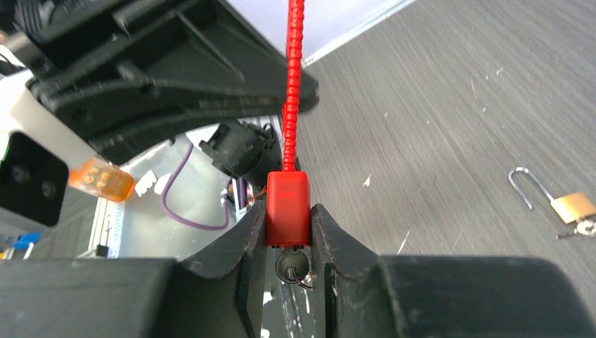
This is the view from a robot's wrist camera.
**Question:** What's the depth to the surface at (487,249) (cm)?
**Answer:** ~34.4 centimeters

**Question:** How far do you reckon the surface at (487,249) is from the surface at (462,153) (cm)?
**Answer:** ~12.9 centimeters

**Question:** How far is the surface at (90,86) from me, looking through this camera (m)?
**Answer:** ~0.136 meters

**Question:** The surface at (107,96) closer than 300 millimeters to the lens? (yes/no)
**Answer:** yes

